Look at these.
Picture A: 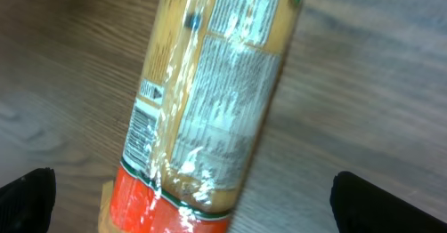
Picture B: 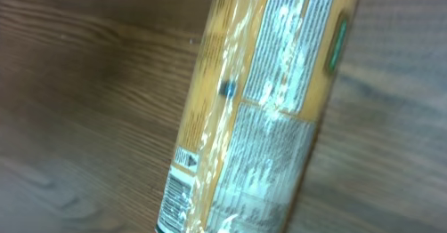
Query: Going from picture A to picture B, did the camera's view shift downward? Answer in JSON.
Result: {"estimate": "no"}
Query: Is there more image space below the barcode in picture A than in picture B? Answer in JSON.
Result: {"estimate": "yes"}
